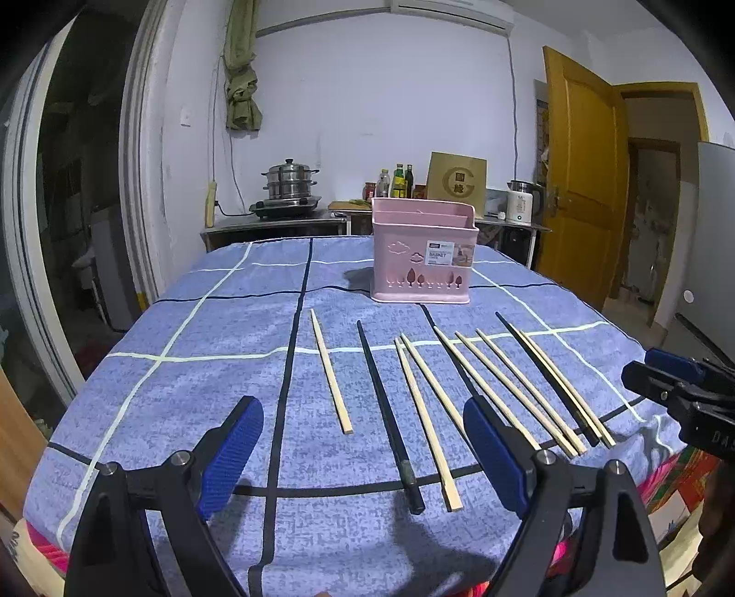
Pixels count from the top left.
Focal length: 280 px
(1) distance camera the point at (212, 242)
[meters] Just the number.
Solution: 1.274
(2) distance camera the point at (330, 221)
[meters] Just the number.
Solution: 1.228
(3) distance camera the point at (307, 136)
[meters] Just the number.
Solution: 1.437
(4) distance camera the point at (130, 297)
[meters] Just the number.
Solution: 1.259
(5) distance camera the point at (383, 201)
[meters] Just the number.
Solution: 0.418
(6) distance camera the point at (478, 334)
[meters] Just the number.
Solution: 0.316
